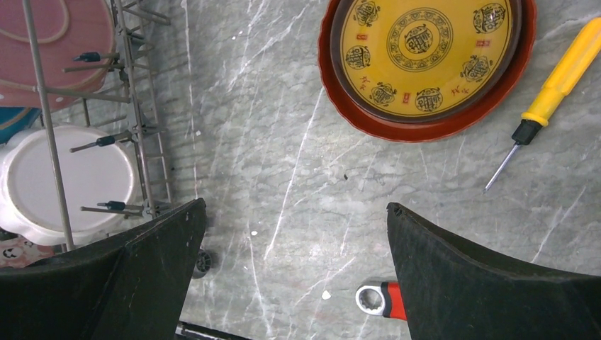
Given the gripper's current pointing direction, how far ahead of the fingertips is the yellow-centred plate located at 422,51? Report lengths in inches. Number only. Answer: 6.7
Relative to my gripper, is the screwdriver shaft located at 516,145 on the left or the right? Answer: right
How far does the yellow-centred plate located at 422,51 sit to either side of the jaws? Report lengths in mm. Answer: right 108
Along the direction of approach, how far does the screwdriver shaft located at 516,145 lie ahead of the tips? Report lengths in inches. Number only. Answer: 3.5
